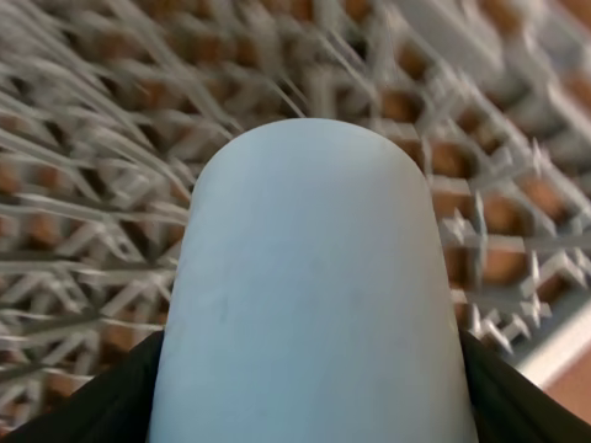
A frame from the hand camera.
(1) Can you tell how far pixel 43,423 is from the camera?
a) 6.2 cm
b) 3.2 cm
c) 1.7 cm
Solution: a
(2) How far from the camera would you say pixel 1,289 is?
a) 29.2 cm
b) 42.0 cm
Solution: a
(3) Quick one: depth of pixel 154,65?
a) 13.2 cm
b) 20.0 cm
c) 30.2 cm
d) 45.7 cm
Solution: c
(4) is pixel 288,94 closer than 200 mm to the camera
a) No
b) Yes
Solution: a
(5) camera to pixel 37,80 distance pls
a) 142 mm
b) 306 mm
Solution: b
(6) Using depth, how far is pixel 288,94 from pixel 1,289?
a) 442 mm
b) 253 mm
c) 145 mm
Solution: b
